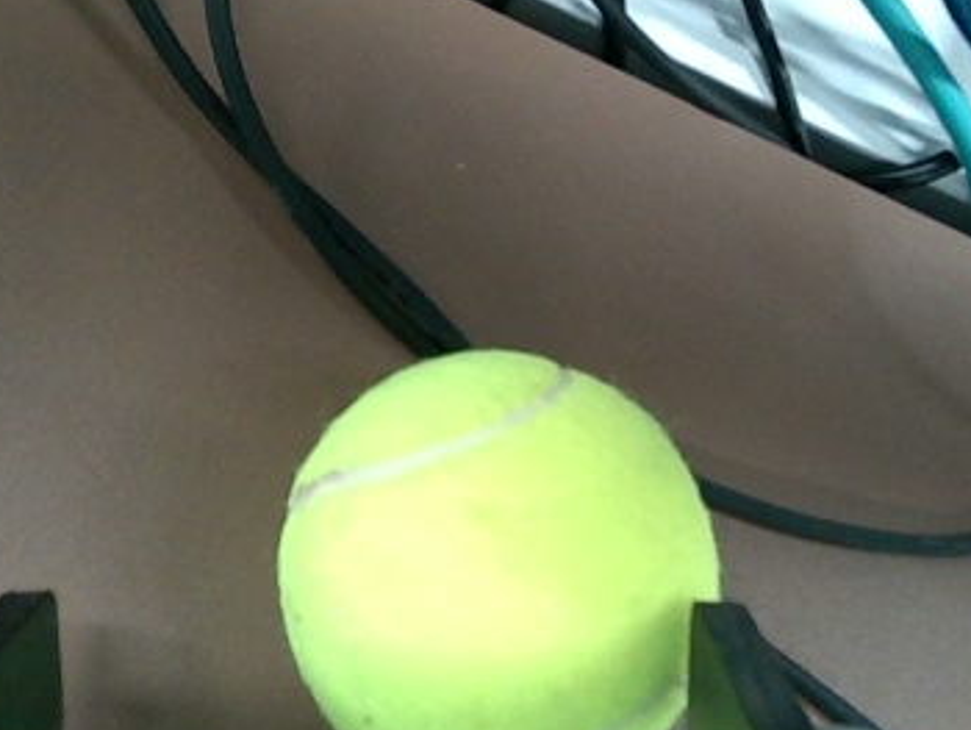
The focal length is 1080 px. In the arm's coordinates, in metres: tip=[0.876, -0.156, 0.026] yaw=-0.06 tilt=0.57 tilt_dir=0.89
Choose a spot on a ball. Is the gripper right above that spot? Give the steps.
Ball: pixel (500, 578)
Spot straight below the gripper: (383, 625)
Gap right in the picture ≈ 0.008 m
Gap up in the picture ≈ 0.006 m
Picture right, in the arm's axes = (cos(yaw), sin(yaw)) = (cos(-0.06), sin(-0.06)) = (0.998, -0.060)
Picture up, in the arm's axes = (-sin(yaw), cos(yaw)) = (0.060, 0.998)
Move = gap right * picture right + gap up * picture up = 0.008 * (0.998, -0.060) + 0.006 * (0.060, 0.998) = (0.008, 0.006) m
New position = tip + move = (0.876, -0.156) + (0.008, 0.006) = (0.884, -0.150) m
Length of the move = sqrt(0.008^2 + 0.006^2) = 0.010 m
Lined up (within 0.02 m)? 0.010 < 0.02, so yes
